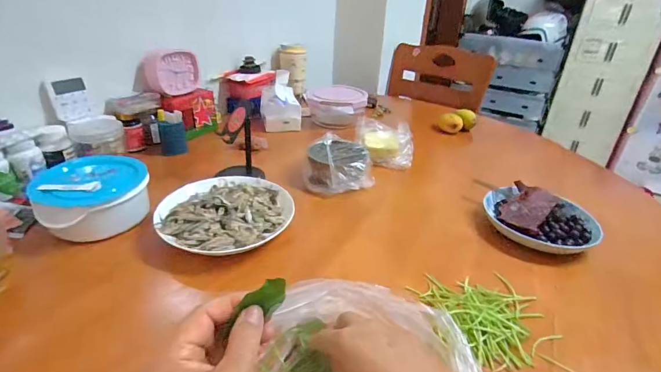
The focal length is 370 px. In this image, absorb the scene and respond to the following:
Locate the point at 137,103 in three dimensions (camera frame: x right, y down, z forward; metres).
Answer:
(-0.423, -0.181, 0.806)

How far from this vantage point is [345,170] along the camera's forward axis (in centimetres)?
66.9

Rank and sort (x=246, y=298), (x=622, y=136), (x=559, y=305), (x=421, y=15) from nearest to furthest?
(x=246, y=298)
(x=559, y=305)
(x=421, y=15)
(x=622, y=136)

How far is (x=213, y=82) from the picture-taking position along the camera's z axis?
105.4cm

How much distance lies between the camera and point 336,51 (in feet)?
4.97

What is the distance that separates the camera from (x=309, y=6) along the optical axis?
1.31m

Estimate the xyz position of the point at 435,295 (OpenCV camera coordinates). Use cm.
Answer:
(13.6, 14.2, 47.8)

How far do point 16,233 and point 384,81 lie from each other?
4.437 feet

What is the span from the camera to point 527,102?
2376 mm

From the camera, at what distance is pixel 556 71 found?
2283mm

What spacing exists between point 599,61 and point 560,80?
0.698 feet

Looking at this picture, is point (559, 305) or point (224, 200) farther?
point (224, 200)

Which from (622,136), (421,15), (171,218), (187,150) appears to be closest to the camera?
(171,218)

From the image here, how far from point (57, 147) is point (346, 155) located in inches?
21.77

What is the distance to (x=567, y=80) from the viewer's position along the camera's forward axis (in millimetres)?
2314

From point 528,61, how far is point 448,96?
3.322ft

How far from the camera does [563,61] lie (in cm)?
230.3

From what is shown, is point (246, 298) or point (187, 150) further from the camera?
point (187, 150)

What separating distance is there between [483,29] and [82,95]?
2.43 metres

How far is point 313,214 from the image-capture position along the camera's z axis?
1.945 feet

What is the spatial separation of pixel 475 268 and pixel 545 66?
2201mm

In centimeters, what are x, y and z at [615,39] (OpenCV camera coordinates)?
(166.1, -85.3, 214.1)

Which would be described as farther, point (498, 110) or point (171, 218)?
point (498, 110)
